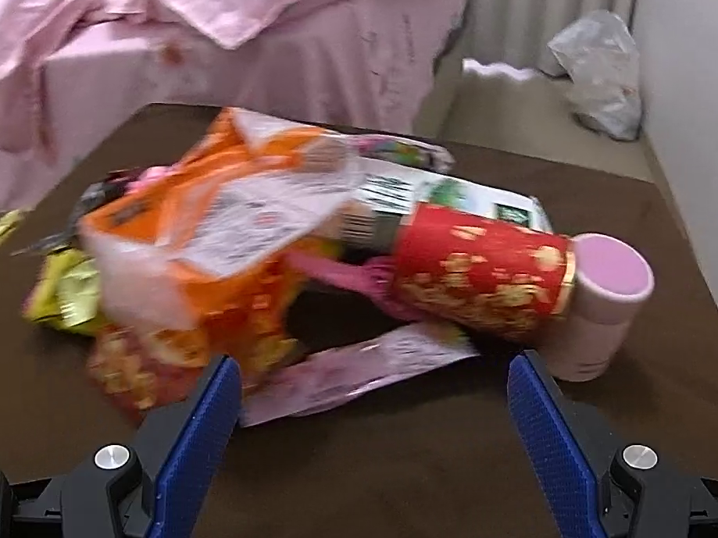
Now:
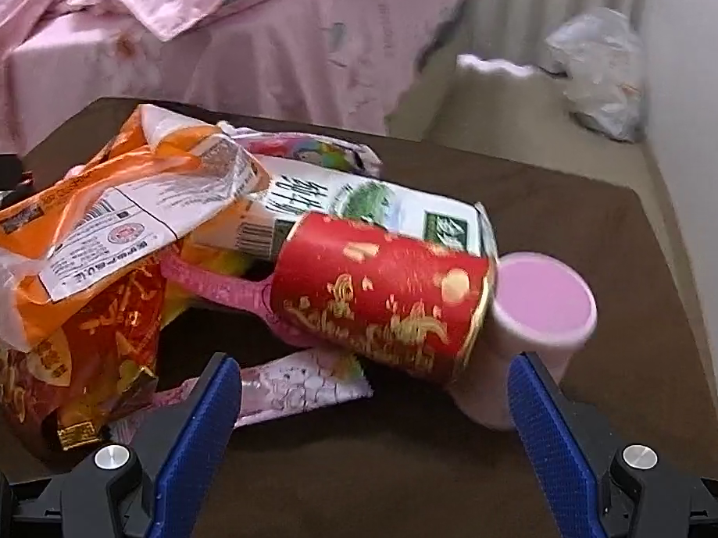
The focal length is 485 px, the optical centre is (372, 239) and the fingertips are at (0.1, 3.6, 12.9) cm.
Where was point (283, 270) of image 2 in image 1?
[404, 250]
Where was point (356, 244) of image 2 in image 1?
[462, 227]
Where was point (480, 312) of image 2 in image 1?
[569, 279]
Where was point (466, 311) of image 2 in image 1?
[559, 278]
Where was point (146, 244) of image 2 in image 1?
[293, 229]
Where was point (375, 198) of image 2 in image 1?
[451, 192]
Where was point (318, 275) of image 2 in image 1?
[434, 254]
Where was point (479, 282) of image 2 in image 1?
[564, 255]
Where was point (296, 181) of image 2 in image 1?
[381, 178]
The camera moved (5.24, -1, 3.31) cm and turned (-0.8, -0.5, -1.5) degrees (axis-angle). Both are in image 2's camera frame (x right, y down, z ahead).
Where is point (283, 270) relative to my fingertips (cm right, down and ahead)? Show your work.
In image 1: (404, 250)
Lens distortion: small
Corrected for the turn = (404, 250) rotated by (0.8, 0.5, 1.5) degrees = (408, 244)
Shift in x = 408 - 283 = 125 px
Pixels from centre = 408 - 372 = 36 px
Depth = (focal length * move right - pixels from centre * move ahead) / shift = (485 * 5.24 - 36 * 3.31) / 125 = (2541.4 - 119.16) / 125 = 2422.24 / 125 = 19.4 cm
Right of the camera = (x - centre x) * depth / focal length = (283 - 372) * 19.4 / 485 = -3.6 cm
Down from the camera = (y - centre y) * depth / focal length = (270 - 239) * 19.4 / 485 = 1.2 cm
Offset = (right, down, depth) - fingertips = (-3.6, 1.2, 19.4) - (0.1, 3.6, 12.9) = (-3.7, -2.4, 6.5) cm
Would the fingertips close on that exact spot? no
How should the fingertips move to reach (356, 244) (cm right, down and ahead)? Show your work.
In image 1: (462, 227)
Lens distortion: small
Corrected for the turn = (462, 227) rotated by (0.8, 0.5, 1.5) degrees = (467, 223)
Shift in x = 467 - 356 = 111 px
Pixels from centre = 467 - 372 = 95 px
Depth = (focal length * move right - pixels from centre * move ahead) / shift = (485 * 5.24 - 95 * 3.31) / 111 = (2541.4 - 314.45) / 111 = 2226.95 / 111 = 20.1 cm
Right of the camera = (x - centre x) * depth / focal length = (356 - 372) * 20.1 / 485 = -0.7 cm
Down from the camera = (y - centre y) * depth / focal length = (244 - 239) * 20.1 / 485 = 0.2 cm
Offset = (right, down, depth) - fingertips = (-0.7, 0.2, 20.1) - (0.1, 3.6, 12.9) = (-0.8, -3.4, 7.2) cm
Would the fingertips close on that exact spot? no
